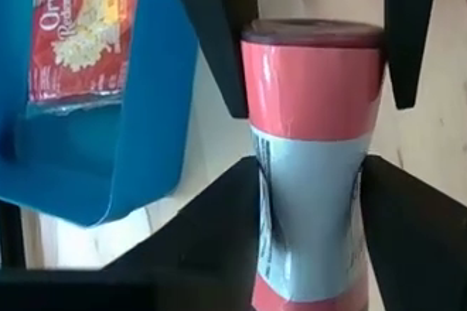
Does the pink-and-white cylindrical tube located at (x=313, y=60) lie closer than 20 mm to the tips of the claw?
Nope
